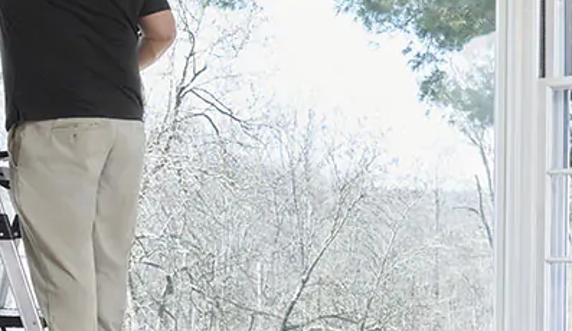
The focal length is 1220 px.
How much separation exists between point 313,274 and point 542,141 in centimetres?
97

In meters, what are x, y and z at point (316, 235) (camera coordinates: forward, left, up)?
(4.53, -0.11, -0.26)

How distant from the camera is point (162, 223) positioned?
14.9ft

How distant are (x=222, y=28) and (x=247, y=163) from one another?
0.52 meters

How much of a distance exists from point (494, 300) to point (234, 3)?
1462mm

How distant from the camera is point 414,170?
453 cm

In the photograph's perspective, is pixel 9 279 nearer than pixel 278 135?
Yes

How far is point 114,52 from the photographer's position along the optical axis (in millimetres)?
3434

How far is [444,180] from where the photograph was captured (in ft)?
14.8

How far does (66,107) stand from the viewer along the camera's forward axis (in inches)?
131

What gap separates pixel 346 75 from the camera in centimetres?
455

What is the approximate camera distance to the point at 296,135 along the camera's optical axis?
4538 mm

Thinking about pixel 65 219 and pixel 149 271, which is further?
pixel 149 271

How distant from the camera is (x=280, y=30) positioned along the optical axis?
180 inches

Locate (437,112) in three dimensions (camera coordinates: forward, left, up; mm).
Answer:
(4526, -563, 196)

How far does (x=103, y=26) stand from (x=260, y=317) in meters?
1.52

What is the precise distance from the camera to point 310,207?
453 centimetres

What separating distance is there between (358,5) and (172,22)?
1103 mm

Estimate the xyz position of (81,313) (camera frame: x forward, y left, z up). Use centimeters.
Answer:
(328, 55, -40)

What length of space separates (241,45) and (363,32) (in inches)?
18.2

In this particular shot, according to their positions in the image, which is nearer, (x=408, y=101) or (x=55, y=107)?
(x=55, y=107)
